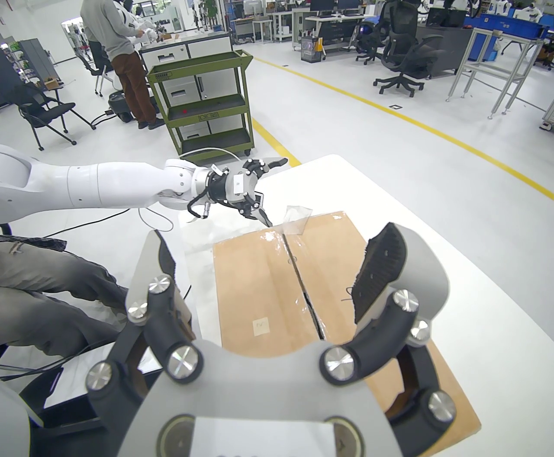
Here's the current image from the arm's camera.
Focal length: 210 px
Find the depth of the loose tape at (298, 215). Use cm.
It's roughly 36.4 centimeters from the lens.
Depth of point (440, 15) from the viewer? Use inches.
Estimated at 104.0 inches.
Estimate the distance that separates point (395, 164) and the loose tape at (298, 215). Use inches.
Just about 67.3 inches.
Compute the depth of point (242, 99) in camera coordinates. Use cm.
It's 159.0 centimeters away.
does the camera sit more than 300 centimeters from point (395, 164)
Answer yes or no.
No.
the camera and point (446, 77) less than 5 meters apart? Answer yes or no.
Yes.
